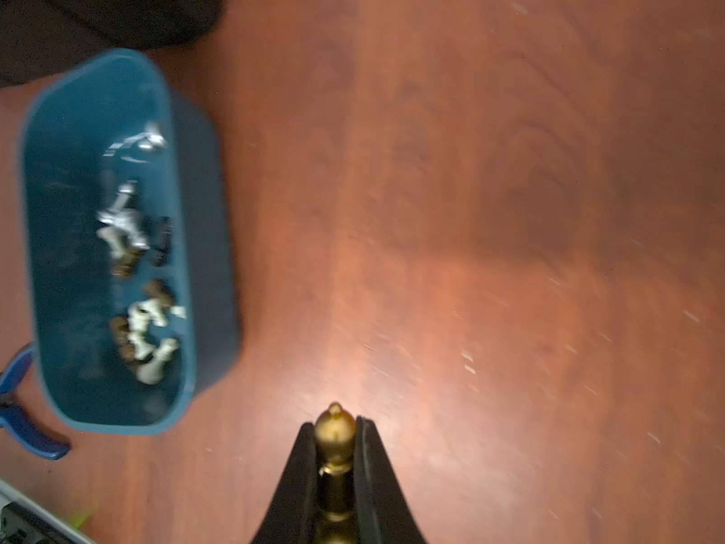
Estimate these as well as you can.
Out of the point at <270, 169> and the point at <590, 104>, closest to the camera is the point at <590, 104>.
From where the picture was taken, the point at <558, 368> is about 7.5 inches away.
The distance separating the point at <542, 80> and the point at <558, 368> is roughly 6.3 inches.
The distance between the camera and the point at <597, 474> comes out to 7.4 inches.
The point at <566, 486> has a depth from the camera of 7.6 inches.
